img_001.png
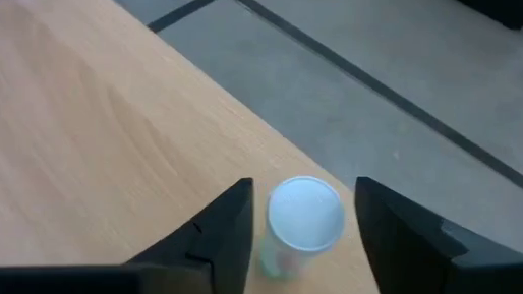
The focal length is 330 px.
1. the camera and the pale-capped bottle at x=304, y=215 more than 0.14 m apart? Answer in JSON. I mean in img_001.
{"estimate": false}
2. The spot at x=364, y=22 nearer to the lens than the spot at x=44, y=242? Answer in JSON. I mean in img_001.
{"estimate": false}
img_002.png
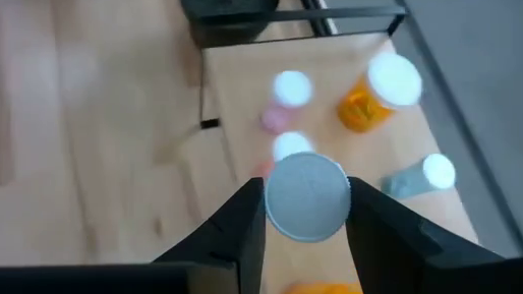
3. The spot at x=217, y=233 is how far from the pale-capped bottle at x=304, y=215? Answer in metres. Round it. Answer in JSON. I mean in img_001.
{"estimate_m": 0.04}
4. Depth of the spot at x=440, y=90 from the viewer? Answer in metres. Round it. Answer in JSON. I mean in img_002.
{"estimate_m": 1.61}
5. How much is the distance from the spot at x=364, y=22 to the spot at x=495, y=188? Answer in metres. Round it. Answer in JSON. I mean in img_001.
{"estimate_m": 1.08}
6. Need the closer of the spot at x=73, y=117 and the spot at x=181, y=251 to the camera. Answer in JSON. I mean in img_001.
{"estimate": "spot at x=181, y=251"}
